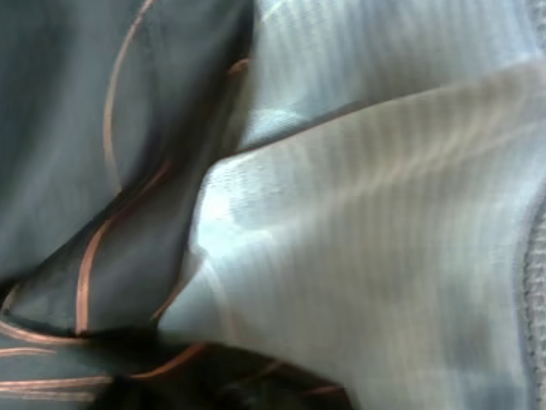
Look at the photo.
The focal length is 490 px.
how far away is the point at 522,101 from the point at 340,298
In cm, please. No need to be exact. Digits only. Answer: 4
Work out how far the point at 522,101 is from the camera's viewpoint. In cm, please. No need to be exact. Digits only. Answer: 8
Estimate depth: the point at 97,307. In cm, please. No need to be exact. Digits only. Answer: 9
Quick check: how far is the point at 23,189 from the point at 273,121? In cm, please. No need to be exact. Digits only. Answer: 5
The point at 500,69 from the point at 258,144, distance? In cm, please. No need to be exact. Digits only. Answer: 4
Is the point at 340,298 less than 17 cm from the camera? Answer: yes
